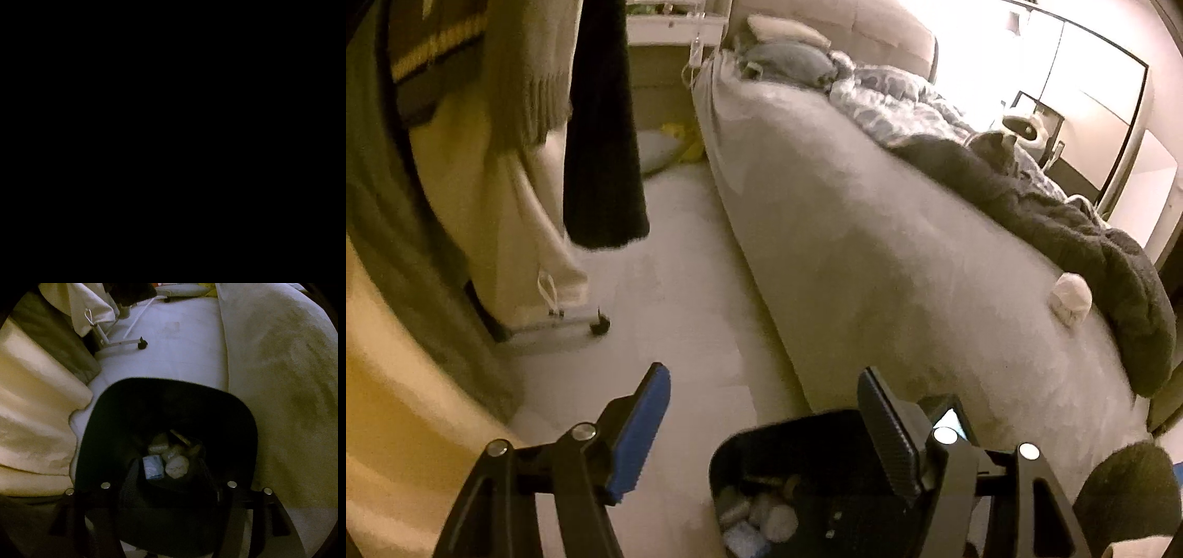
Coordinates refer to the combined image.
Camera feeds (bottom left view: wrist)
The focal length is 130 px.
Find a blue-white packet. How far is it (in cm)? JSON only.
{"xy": [153, 467], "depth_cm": 37.1}
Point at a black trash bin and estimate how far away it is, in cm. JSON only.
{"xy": [243, 420], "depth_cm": 13.8}
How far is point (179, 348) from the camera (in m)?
0.514
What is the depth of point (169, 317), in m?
0.605
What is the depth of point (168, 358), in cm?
50.7
